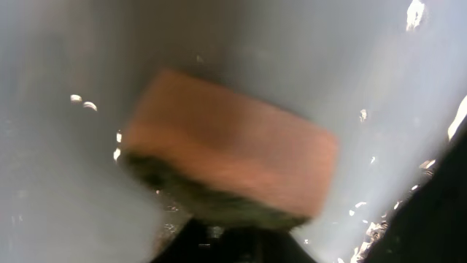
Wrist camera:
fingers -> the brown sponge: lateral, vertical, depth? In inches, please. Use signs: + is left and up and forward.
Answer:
[0.1, 1.4, -0.4]
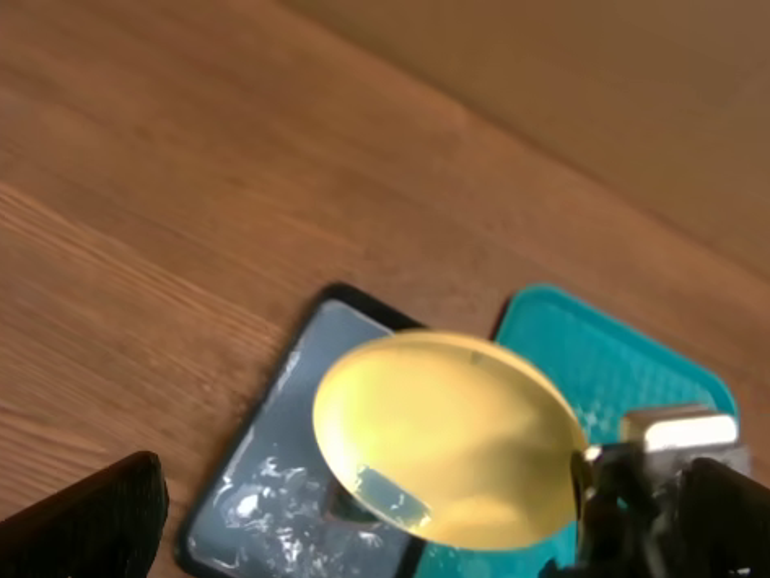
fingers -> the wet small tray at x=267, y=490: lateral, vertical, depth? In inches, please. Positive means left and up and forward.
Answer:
[5.3, -11.0, 10.4]
